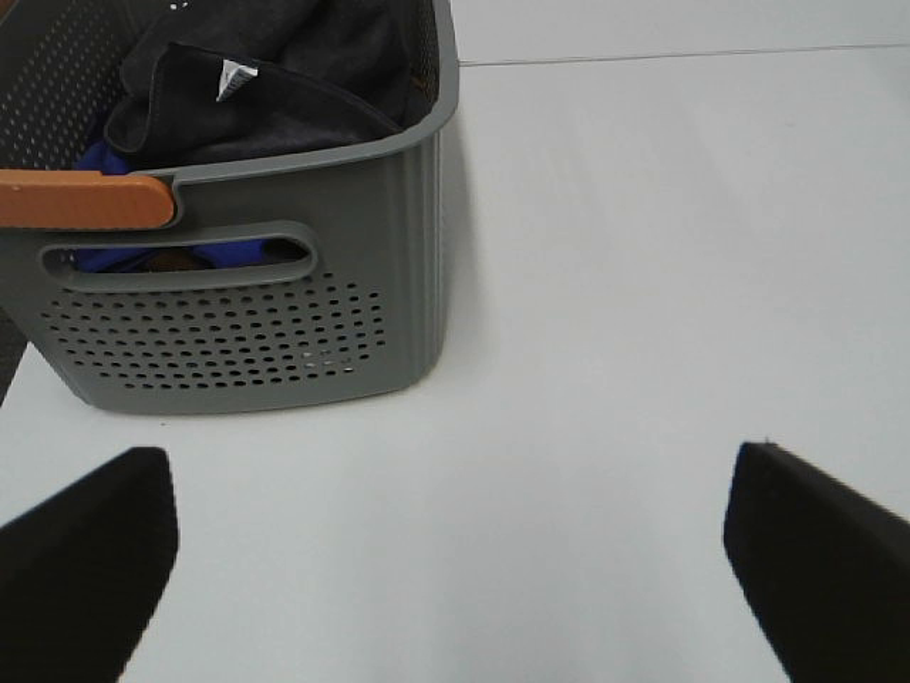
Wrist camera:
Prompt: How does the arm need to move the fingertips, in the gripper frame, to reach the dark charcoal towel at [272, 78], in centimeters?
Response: Roughly 11.3 centimetres left, 5.0 centimetres up and 39.1 centimetres forward.

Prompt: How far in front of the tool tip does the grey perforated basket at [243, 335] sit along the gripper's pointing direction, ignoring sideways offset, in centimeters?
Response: About 23.4 centimetres along the axis.

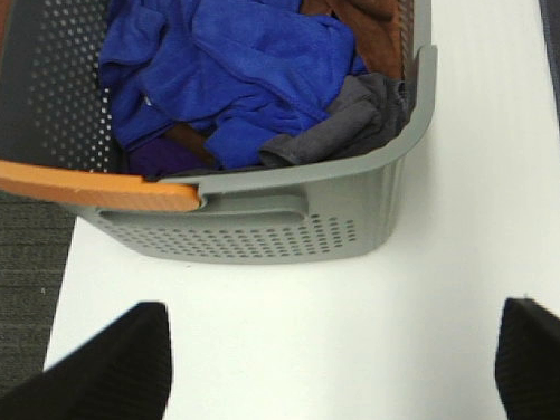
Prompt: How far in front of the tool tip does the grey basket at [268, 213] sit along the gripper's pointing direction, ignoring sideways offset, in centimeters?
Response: About 19.6 centimetres along the axis.

